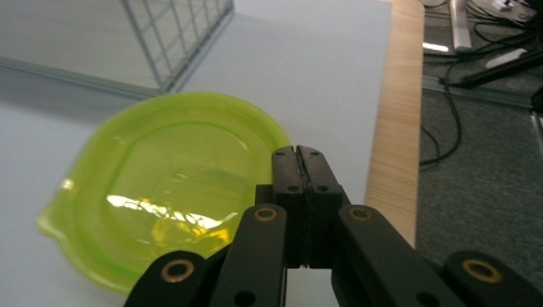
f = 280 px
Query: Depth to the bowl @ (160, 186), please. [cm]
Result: 16.1 cm.
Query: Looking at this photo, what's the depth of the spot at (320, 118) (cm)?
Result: 22.7 cm.
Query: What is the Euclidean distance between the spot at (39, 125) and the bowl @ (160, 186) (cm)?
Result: 15.4 cm.
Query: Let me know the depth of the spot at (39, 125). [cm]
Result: 23.1 cm.
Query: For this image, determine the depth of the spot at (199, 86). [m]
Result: 0.251 m.
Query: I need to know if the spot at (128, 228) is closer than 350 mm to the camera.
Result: Yes.
